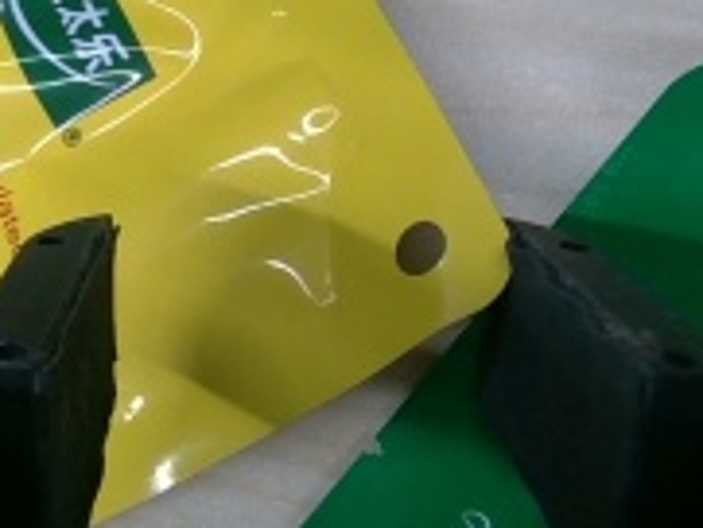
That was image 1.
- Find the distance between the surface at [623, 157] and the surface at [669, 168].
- That's roughly 0.5 cm.
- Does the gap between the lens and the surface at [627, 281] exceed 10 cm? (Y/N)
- N
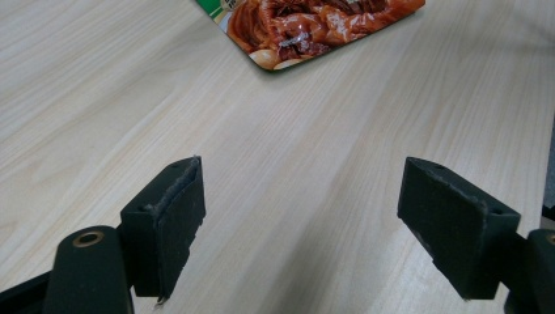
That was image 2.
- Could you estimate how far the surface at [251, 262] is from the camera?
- It's roughly 13.8 cm from the lens.
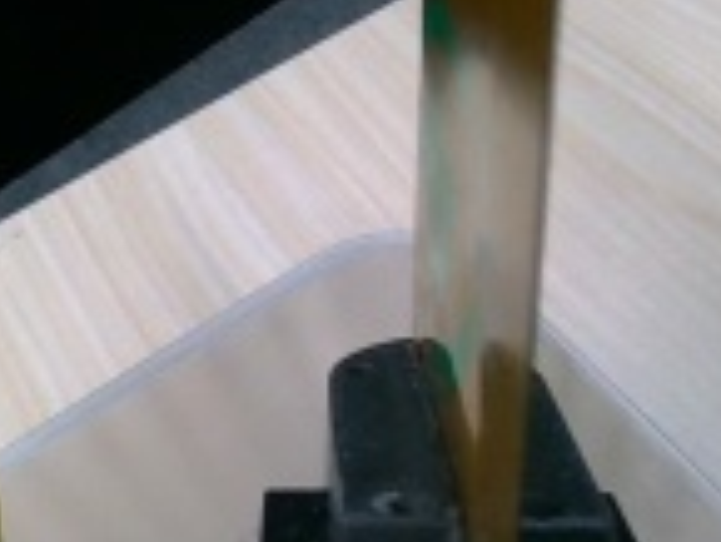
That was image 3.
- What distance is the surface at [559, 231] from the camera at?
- 33.6 cm or so.
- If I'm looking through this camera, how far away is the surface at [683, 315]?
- 31.1 cm from the camera.
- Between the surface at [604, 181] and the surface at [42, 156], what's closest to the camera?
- The surface at [604, 181] is closest.
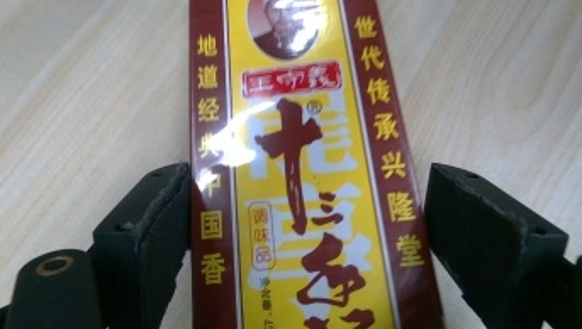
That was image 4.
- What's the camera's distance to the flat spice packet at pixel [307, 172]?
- Maybe 9.5 cm.
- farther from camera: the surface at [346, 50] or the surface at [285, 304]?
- The surface at [346, 50].
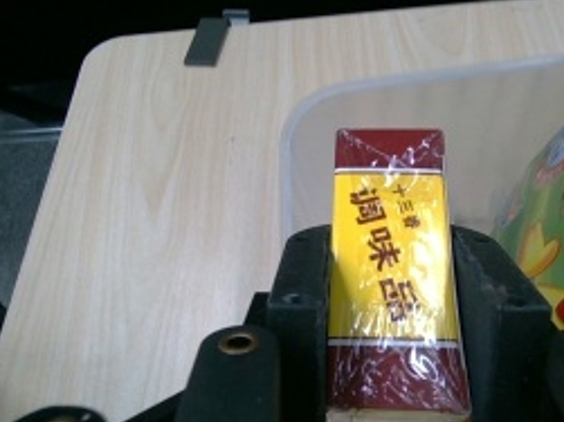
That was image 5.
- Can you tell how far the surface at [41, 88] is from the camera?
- About 120.5 cm.
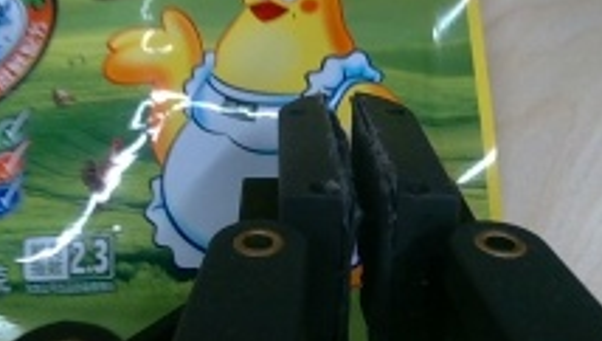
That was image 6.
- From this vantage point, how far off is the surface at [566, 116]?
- The surface at [566, 116] sits about 13.9 cm away.
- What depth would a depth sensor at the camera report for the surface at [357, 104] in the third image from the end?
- Its depth is about 10.1 cm.
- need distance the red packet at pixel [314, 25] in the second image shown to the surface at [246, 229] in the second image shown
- My estimate is 16.0 cm.
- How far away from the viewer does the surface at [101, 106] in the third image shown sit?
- Around 103.0 cm.
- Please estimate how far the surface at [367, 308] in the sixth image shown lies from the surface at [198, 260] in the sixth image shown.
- Close to 3.9 cm.
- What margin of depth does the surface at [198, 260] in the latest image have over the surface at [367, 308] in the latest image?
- The surface at [198, 260] in the latest image is farther by 2.8 cm.
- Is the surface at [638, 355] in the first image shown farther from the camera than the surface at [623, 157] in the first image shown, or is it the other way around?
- It's the surface at [623, 157] in the first image shown.
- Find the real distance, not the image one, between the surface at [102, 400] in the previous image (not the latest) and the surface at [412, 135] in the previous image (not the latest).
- They're about 19.4 cm apart.
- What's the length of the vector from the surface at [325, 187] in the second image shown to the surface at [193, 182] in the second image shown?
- Approximately 8.9 cm.
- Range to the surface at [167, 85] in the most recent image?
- About 12.4 cm from the camera.
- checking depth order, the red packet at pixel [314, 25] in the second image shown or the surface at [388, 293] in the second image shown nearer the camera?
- The surface at [388, 293] in the second image shown is in front.
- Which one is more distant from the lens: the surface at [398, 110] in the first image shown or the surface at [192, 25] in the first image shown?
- The surface at [192, 25] in the first image shown, it's more distant.
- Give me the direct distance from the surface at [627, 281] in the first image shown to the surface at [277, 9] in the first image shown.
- approx 6.6 cm
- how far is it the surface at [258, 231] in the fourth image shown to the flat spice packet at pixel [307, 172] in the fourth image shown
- Somewhere around 2.0 cm.
